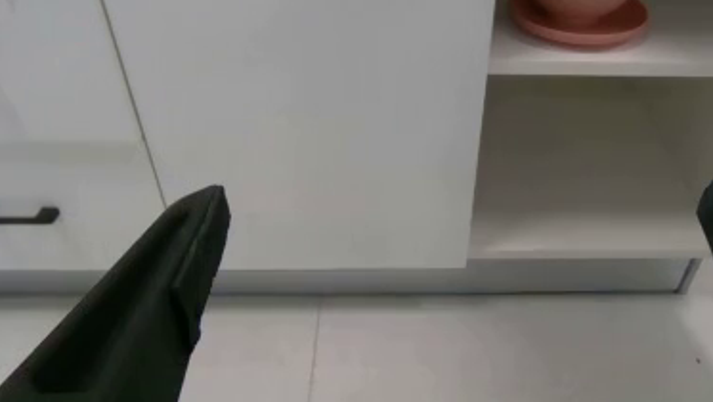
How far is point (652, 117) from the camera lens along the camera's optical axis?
1.023 m

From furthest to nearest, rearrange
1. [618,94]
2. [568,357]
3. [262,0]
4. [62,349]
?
[618,94]
[568,357]
[262,0]
[62,349]

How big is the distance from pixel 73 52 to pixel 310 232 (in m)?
0.331

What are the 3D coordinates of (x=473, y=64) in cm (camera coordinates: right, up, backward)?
(12.8, 14.6, -67.8)

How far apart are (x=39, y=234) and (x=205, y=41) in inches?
14.70

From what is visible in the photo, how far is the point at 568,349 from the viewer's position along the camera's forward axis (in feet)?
2.842

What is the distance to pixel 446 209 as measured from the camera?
79.8 centimetres

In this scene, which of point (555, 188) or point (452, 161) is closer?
point (452, 161)

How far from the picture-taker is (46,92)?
2.367 feet

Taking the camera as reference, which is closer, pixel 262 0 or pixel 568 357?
pixel 262 0

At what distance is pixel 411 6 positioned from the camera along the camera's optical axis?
25.36 inches

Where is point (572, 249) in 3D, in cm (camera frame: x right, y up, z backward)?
(30.7, -7.0, -86.0)

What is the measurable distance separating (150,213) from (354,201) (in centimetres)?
25.3

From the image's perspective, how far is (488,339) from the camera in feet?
2.906

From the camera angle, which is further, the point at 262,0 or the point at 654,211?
the point at 654,211

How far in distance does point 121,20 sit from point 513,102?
66.0 centimetres

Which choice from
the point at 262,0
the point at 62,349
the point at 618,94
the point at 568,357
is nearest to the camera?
the point at 62,349

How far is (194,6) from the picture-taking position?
654 millimetres

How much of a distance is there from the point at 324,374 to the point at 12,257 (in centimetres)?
44.2

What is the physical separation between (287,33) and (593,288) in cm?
60.1

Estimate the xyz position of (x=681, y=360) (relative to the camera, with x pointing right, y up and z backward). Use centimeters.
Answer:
(46.6, -22.8, -83.9)

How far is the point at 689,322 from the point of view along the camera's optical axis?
2.921ft

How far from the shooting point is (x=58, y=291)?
3.247 ft
